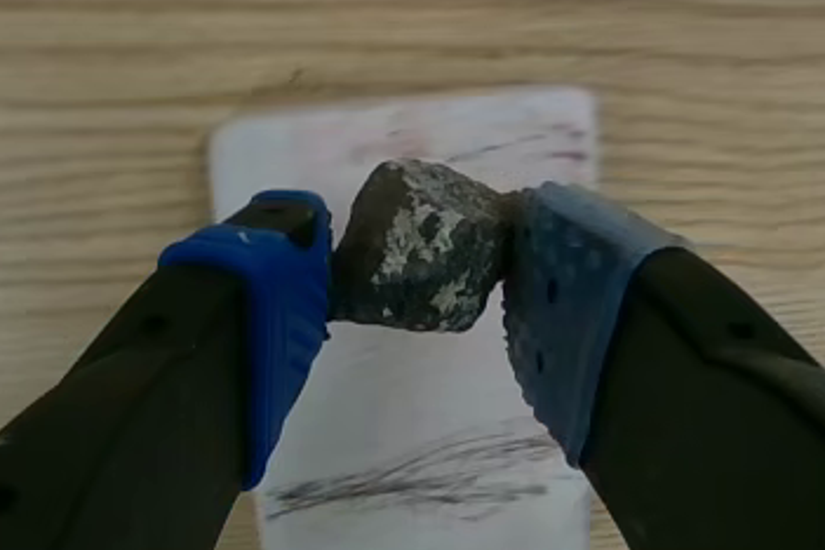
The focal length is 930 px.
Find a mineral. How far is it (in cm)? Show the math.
Location: (421, 247)
Edge pixels: (403, 327), (437, 166)
Span in pixels = √((437 − 403)² + (327 − 166)²) = 165 px
Physical span ≈ 2.3 cm
Distance = focal length × physical span ÷ span in pixels = 930 × 2.3 ÷ 165 = 13.0 cm
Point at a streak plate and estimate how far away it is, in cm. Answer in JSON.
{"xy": [403, 548], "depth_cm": 17.2}
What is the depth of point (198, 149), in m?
0.156
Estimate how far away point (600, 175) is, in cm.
16.0
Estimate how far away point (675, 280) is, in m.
0.102
